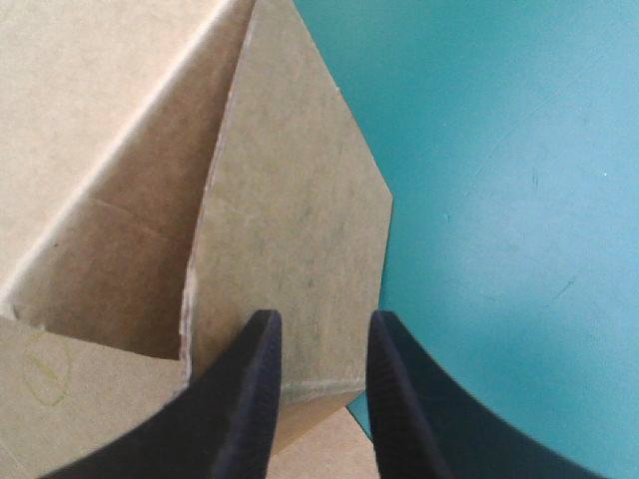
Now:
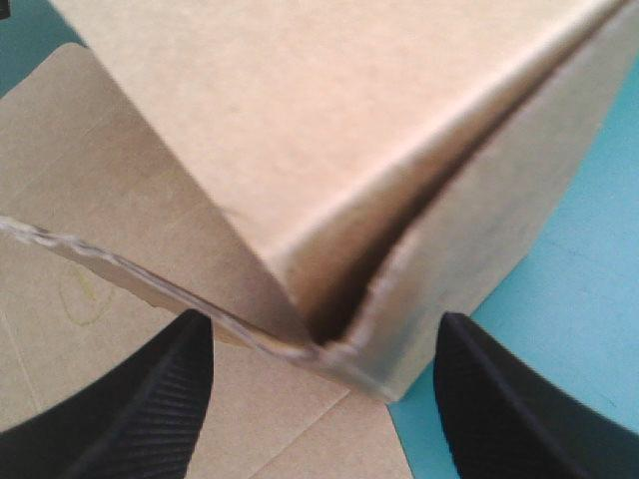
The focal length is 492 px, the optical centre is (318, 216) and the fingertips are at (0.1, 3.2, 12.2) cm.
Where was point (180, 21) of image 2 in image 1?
out of view
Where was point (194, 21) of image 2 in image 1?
out of view
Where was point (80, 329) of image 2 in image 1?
[53, 409]
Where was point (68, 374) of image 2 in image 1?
[55, 453]
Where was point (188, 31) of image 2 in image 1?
out of view
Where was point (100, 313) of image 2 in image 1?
[65, 388]
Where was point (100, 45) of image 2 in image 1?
out of view
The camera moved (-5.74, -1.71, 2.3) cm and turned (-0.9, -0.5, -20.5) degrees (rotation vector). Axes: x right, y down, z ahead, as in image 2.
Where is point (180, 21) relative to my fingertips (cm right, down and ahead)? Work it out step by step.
Match in image 1: out of view, so can't triangulate
Estimated depth ~ 10.5 cm
Right of the camera = (x - centre x) * depth / focal length = (180 - 318) * 10.5 / 492 = -2.9 cm
Down from the camera = (y - centre y) * depth / focal length = (21 - 216) * 10.5 / 492 = -4.2 cm
From the fingertips = (right, down, depth) - fingertips = (-2.9, -4.2, 10.5) - (0.1, 3.2, 12.2) = (-3.0, -7.4, -1.7) cm
Would the fingertips close on that exact spot? no
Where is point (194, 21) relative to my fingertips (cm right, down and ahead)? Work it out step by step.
Match in image 1: out of view, so can't triangulate
Estimated depth ~ 10.4 cm
Right of the camera = (x - centre x) * depth / focal length = (194 - 318) * 10.4 / 492 = -2.6 cm
Down from the camera = (y - centre y) * depth / focal length = (21 - 216) * 10.4 / 492 = -4.1 cm
From the fingertips = (right, down, depth) - fingertips = (-2.6, -4.1, 10.4) - (0.1, 3.2, 12.2) = (-2.7, -7.3, -1.8) cm
Would the fingertips close on that exact spot? no
